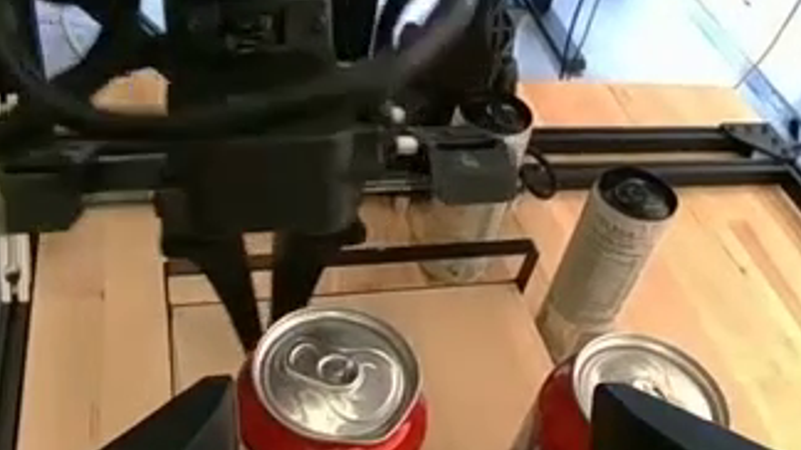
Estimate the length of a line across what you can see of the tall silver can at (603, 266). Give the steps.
Real span ~ 5.2 cm
Edge pixels: (567, 246), (634, 283)
Span in the image = sqrt((634 - 567)**2 + (283 - 246)**2) = 77 px
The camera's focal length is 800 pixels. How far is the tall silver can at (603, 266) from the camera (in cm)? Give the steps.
Distance from the camera = focal length * real span / span in the image = 800 * 5.2 / 77 = 54.0 cm
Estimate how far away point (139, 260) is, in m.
0.641
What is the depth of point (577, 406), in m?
0.263
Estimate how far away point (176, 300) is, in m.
0.417
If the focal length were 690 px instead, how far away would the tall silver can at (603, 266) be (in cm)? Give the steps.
Distance from the camera = focal length * real span / span in the image = 690 * 5.2 / 77 = 46.6 cm
